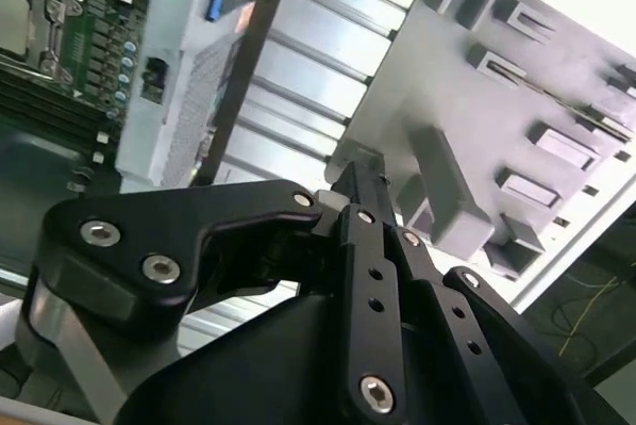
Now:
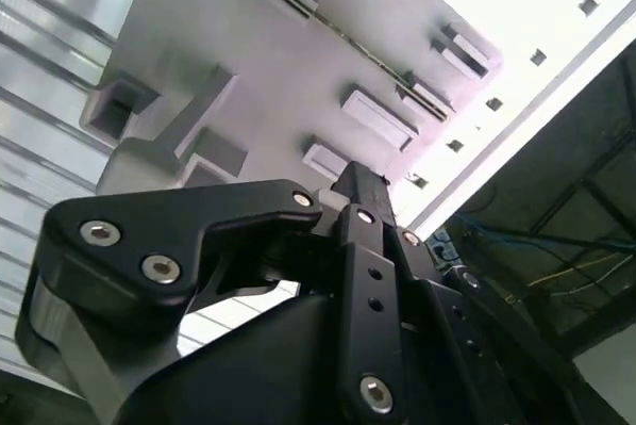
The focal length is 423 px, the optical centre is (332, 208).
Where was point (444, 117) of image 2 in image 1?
[627, 139]
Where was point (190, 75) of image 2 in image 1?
[409, 136]
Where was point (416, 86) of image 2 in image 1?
[604, 120]
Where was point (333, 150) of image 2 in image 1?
[525, 178]
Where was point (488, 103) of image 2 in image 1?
out of view
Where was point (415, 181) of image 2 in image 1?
[586, 191]
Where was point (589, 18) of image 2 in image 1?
out of view
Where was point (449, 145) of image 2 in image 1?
[618, 157]
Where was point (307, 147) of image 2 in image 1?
[502, 178]
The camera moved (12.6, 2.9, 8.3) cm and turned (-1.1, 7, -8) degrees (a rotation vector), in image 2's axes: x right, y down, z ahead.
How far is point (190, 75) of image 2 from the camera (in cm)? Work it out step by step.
In image 1: (409, 136)
Lens distortion: small
Without the rotation = (409, 136) rotated by (1.1, -7, 8) degrees = (366, 137)
Disparity in x = 366 - 190 = 176 px
Pixels from centre = 366 - 332 = 34 px
Depth = (focal length × move right - pixels from centre × move ahead) / disparity = (423 × 12.6 - 34 × 8.3) / 176 = (5329.8 - 282.2) / 176 = 5047.6 / 176 = 28.7 cm
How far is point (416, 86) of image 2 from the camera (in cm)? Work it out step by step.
In image 1: (604, 120)
Lens distortion: small
Without the rotation = (604, 120) rotated by (1.1, -7, 8) degrees = (546, 151)
Disparity in x = 546 - 416 = 130 px
Pixels from centre = 546 - 332 = 214 px
Depth = (focal length × move right - pixels from centre × move ahead) / disparity = (423 × 12.6 - 214 × 8.3) / 130 = (5329.8 - 1776.2) / 130 = 3553.6 / 130 = 27.3 cm
